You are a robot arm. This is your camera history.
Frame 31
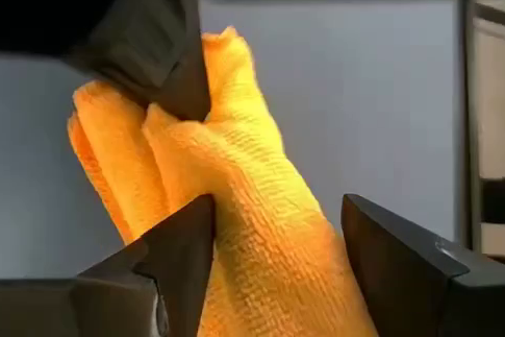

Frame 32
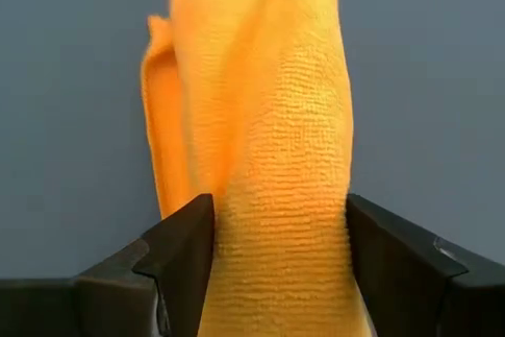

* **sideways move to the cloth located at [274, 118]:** 2 mm left
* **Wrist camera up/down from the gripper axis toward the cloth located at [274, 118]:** up
